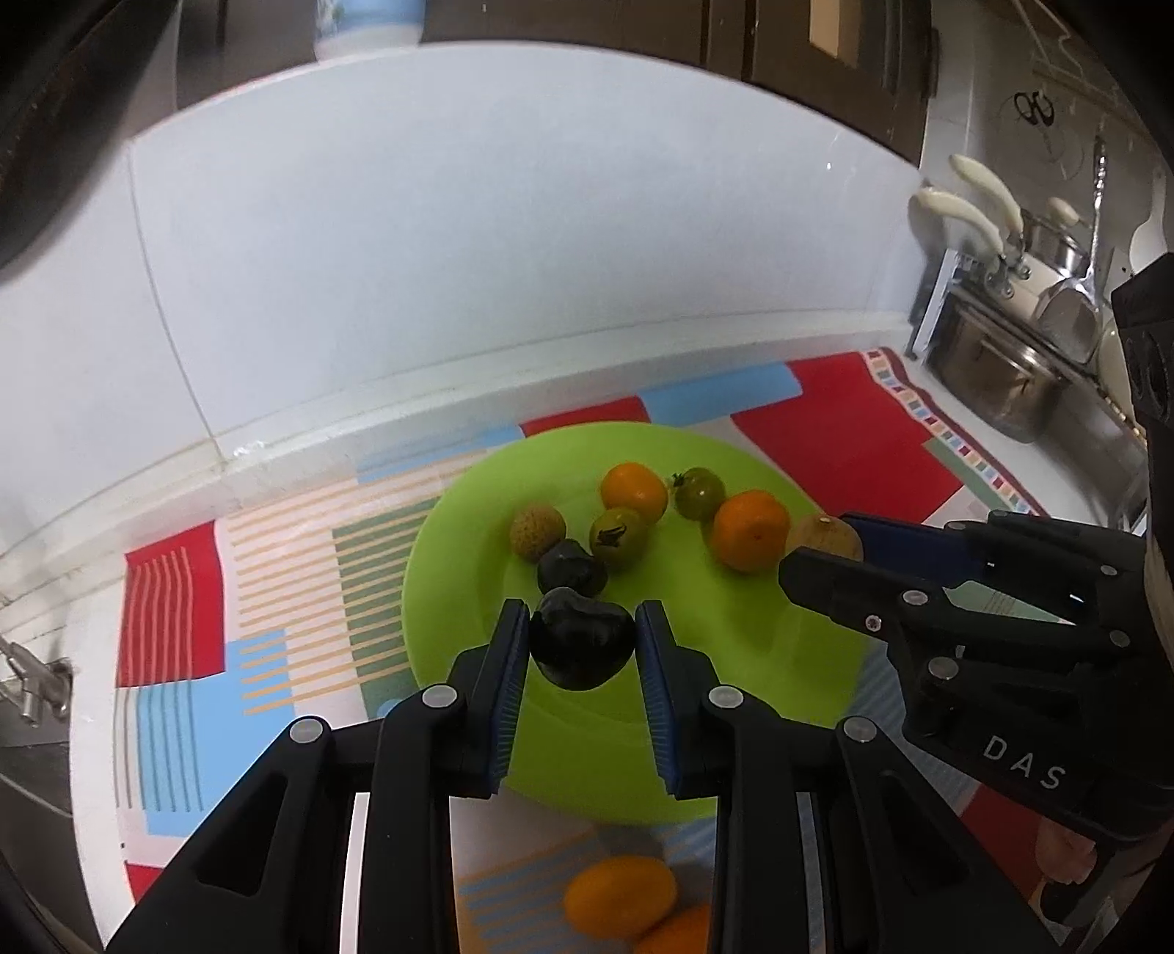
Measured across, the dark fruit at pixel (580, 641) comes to 2.6 cm.
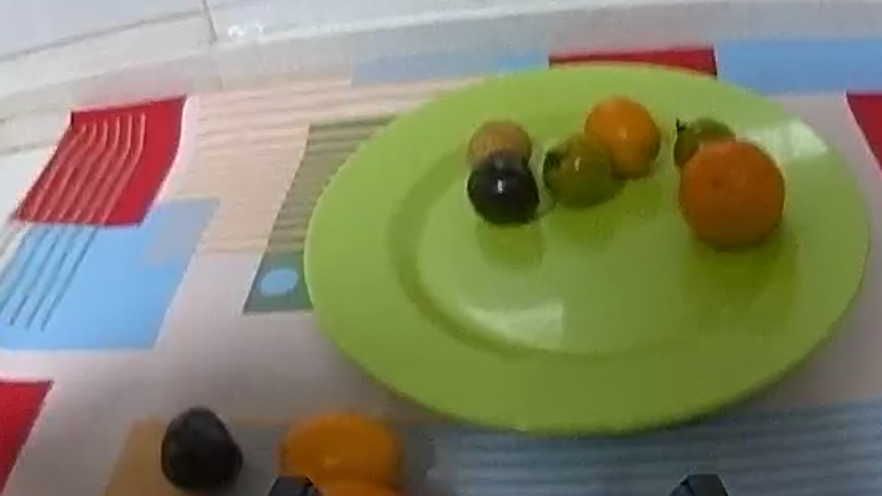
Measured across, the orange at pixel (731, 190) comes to 4.0 cm.
